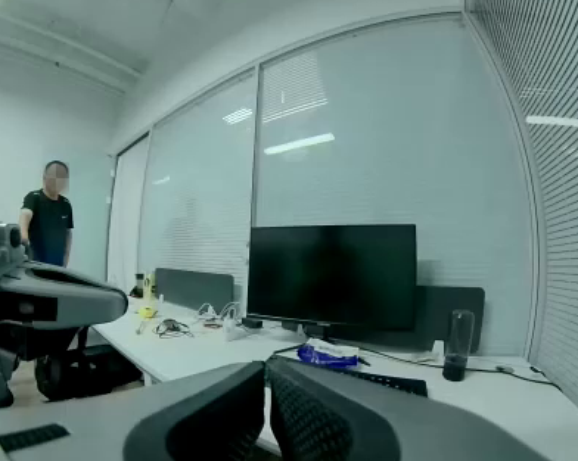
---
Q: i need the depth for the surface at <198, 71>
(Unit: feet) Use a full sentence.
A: As far as I can tell, the surface at <198, 71> is 6.1 feet from the camera.
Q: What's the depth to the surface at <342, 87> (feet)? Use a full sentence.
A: Measured from the camera, the surface at <342, 87> is 3.6 feet away.
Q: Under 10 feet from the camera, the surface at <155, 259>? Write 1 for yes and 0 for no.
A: 1
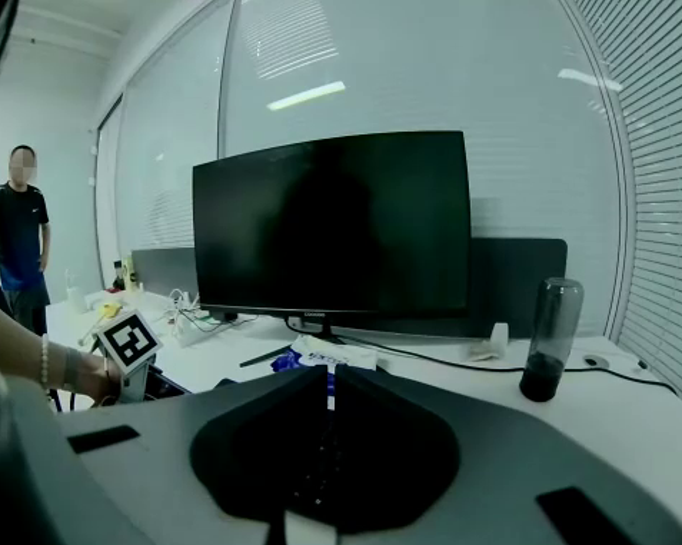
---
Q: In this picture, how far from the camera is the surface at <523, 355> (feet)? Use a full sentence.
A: From the lens, the surface at <523, 355> is about 1.3 feet away.
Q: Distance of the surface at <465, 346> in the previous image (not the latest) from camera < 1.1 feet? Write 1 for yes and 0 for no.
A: 0
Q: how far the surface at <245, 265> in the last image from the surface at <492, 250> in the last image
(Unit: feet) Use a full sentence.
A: The 3D distance between the surface at <245, 265> in the last image and the surface at <492, 250> in the last image comes to 1.8 feet.
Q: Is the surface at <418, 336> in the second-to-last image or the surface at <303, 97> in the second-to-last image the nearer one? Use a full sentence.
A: Looking at the surface at <418, 336> in the second-to-last image and the surface at <303, 97> in the second-to-last image, what sits nearer the lens is the surface at <418, 336> in the second-to-last image.
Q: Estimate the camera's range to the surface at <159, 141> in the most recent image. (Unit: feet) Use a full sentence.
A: The distance between the lens and the surface at <159, 141> in the most recent image is 2.8 feet.
